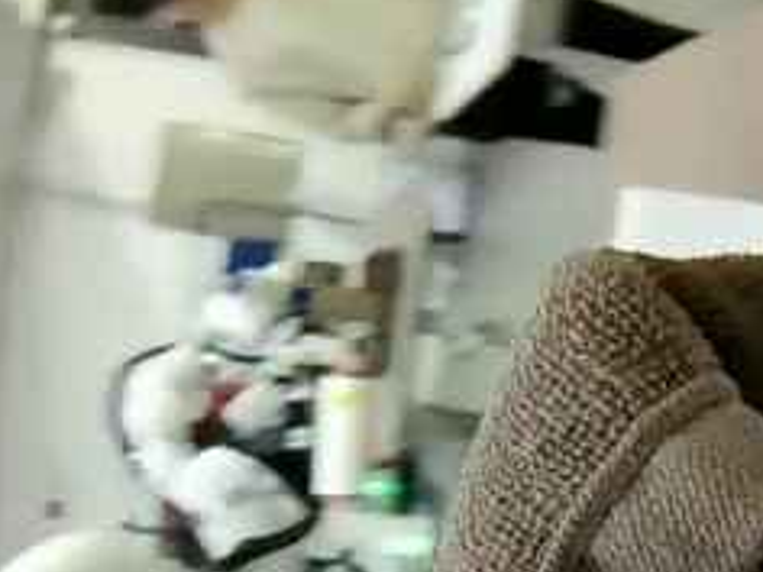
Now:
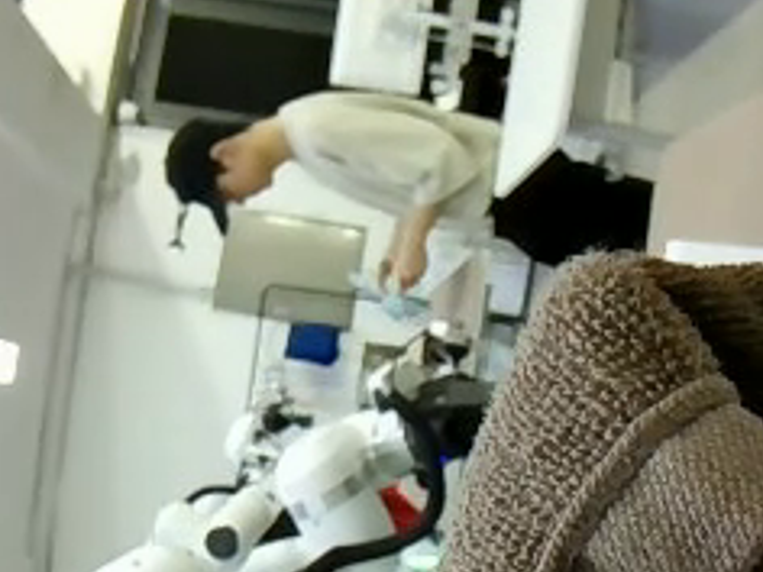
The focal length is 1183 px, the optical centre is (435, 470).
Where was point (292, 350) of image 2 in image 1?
[231, 266]
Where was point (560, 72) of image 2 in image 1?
[507, 0]
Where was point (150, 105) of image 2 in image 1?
[84, 17]
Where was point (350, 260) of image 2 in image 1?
[287, 175]
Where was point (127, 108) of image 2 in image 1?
[60, 21]
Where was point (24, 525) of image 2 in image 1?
out of view
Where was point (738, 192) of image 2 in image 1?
[697, 132]
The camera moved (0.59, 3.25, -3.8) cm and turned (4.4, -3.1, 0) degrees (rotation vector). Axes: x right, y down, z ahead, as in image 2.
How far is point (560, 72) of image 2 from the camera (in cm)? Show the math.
Match in image 1: (507, 0)
Lens distortion: too large to triangulate
Estimated depth: about 184.2 cm
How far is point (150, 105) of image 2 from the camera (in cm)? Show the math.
Match in image 1: (84, 17)
Lens distortion: too large to triangulate
Estimated depth: about 613.7 cm
